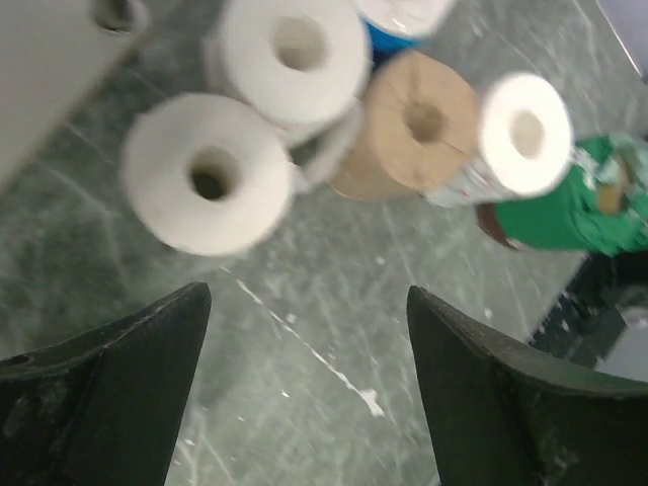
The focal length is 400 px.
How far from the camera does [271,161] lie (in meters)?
0.280

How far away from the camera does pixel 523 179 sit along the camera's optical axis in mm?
341

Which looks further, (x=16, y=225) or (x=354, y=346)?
(x=354, y=346)

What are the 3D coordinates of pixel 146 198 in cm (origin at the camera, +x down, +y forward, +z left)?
(-3.0, 25.3, 11.3)

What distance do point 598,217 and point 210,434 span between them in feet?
1.348

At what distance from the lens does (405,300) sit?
43.4 centimetres

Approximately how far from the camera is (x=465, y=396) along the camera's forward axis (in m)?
0.096

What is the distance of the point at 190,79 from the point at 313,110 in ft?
0.488

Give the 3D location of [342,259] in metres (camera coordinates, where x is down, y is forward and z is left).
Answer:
(0.014, 0.409, -0.020)

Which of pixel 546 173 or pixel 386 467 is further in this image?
pixel 386 467

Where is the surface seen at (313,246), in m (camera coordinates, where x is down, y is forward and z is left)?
(0.001, 0.398, 0.009)

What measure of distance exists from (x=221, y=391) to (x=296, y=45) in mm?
303

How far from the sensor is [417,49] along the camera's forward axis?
43.8 centimetres

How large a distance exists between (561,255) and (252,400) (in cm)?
42.3

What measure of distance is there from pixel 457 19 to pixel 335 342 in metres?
0.392

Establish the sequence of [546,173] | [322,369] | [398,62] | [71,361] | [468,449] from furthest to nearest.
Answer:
[322,369], [546,173], [398,62], [468,449], [71,361]

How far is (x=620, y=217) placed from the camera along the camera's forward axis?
36.3 cm

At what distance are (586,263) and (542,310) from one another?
0.097m

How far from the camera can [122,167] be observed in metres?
0.339

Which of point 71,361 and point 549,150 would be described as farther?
point 549,150

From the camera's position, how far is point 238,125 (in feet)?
0.890

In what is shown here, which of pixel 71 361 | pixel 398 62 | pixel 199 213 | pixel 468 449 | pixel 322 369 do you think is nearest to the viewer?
pixel 71 361

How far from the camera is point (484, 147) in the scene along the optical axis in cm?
32.6
